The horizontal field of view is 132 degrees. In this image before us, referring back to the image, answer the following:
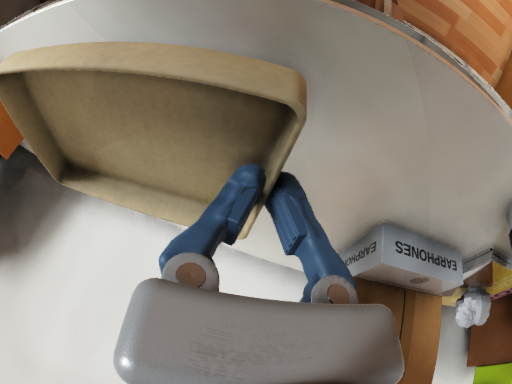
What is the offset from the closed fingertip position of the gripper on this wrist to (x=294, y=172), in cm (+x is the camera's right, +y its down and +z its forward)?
(2.9, -1.2, 6.8)

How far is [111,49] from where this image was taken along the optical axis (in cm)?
6.3

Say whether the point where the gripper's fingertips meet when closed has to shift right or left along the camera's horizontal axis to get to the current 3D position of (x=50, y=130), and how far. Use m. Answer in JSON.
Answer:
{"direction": "left", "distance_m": 0.175}

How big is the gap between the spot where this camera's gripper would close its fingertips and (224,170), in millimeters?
29

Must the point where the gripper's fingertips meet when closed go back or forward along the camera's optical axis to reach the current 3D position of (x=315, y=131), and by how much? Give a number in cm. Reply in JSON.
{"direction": "forward", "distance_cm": 2.7}

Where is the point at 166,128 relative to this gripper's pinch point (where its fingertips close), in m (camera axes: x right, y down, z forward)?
(-0.054, -0.030, -0.012)

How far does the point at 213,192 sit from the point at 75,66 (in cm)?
12.1

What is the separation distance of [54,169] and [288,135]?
8.16 inches

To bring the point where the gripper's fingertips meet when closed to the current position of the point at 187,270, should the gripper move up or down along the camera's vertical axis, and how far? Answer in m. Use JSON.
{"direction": "down", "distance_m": 0.028}

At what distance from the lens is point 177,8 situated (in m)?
0.099

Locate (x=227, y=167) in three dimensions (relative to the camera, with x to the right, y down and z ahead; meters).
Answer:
(-0.017, -0.015, 0.132)

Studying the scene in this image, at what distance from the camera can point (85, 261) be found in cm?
35.7

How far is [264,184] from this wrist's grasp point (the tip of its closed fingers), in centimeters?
1.2

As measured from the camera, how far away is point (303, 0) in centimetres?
8.2

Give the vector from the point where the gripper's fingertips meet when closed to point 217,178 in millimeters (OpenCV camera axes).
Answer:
(-30, -4, 21)

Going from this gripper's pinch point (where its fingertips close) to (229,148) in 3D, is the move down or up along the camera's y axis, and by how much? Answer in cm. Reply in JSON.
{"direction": "up", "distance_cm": 1.9}

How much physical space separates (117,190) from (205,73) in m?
0.151

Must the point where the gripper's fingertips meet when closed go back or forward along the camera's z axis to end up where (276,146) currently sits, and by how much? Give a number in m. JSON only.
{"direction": "back", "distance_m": 0.018}

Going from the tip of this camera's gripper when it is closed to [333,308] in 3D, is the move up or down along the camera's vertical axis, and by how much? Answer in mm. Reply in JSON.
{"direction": "down", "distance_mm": 34}

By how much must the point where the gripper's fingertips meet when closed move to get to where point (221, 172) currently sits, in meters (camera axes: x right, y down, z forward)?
(-0.026, -0.008, 0.015)
